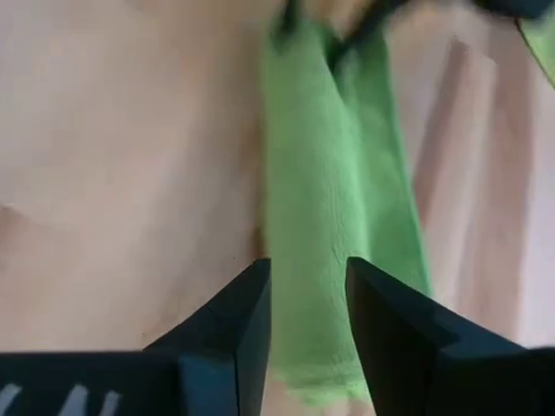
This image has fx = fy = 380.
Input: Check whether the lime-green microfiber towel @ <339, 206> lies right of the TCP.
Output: yep
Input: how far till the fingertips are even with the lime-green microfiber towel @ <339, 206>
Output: 6.2 centimeters
